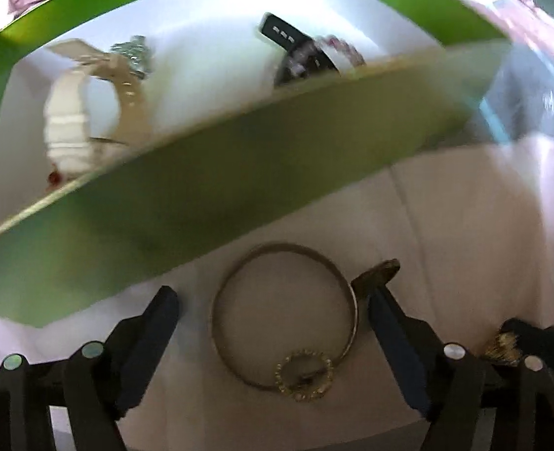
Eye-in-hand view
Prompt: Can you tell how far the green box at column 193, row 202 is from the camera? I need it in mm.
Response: approx. 89 mm

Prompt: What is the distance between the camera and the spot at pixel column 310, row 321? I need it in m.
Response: approx. 0.117 m

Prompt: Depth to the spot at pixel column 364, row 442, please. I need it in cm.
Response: approx. 9.5 cm

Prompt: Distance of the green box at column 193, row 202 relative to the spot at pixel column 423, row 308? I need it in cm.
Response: approx. 10.3 cm

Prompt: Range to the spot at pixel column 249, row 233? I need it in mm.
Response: approx. 130 mm

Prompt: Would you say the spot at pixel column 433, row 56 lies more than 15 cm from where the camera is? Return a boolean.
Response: false

